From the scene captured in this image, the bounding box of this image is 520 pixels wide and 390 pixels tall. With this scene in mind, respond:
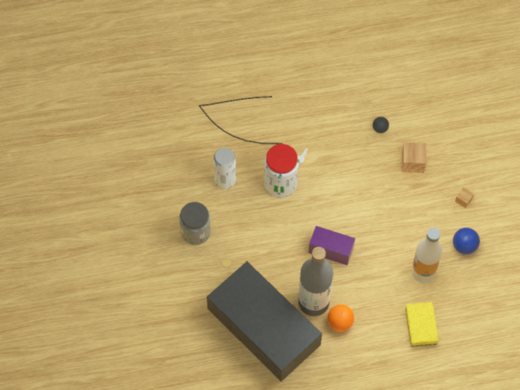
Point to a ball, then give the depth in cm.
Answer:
(380,124), 380.6 cm

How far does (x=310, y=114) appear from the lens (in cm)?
386.2

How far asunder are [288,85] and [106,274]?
27.23 inches

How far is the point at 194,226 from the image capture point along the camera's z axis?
361.2cm

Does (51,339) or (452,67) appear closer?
(51,339)

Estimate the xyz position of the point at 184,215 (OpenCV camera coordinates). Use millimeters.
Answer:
(-180, 50, 3624)

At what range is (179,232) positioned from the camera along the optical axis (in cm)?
372.1

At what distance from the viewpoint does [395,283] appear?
366.6 cm

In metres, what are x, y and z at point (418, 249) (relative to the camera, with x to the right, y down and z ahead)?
(0.373, 0.129, 3.545)

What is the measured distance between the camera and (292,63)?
392.6 centimetres

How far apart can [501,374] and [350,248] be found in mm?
467

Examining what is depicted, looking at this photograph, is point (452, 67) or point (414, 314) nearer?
point (414, 314)

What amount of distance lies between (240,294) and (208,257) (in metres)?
0.173

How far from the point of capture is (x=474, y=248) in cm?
365.4

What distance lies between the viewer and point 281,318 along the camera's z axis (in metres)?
3.538

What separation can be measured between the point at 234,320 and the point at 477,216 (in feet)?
2.225

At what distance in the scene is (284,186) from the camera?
3.700m
